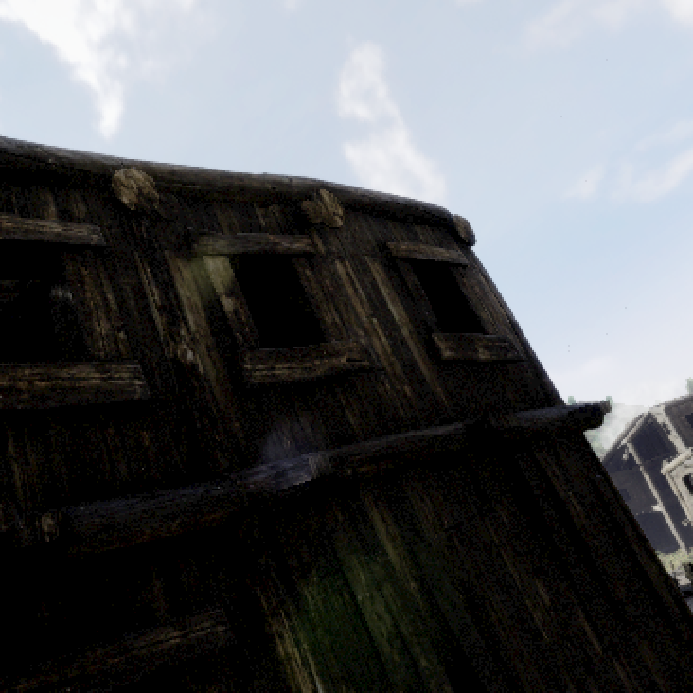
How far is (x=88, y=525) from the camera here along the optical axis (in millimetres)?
2980

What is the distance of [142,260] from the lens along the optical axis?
438 centimetres

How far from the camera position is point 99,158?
4610 millimetres

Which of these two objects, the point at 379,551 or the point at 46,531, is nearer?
the point at 46,531

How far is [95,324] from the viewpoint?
12.4 ft

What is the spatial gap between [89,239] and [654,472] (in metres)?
48.2

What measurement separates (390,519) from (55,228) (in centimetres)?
317

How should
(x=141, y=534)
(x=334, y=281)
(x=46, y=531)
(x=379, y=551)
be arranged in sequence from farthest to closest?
(x=334, y=281) > (x=379, y=551) > (x=141, y=534) > (x=46, y=531)

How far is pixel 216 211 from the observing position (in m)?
5.24

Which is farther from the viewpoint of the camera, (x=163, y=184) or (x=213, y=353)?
(x=163, y=184)

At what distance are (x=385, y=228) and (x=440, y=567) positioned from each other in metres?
3.69

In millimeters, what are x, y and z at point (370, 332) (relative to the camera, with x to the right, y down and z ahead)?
(198, -131, 5659)

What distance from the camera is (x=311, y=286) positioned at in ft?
17.7

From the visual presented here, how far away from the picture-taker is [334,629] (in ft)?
12.3

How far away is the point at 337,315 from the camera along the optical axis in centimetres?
551

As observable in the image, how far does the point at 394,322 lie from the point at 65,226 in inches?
125

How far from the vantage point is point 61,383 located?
11.0 feet

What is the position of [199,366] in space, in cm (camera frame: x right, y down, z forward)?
(-104, 14, 418)

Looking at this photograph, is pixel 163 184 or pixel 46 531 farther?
pixel 163 184

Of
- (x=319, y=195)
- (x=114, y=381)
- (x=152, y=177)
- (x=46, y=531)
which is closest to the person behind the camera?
(x=46, y=531)

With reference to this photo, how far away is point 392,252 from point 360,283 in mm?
654

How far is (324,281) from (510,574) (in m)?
2.89

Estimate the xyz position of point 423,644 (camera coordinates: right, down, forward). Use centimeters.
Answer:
(48, 193, 405)
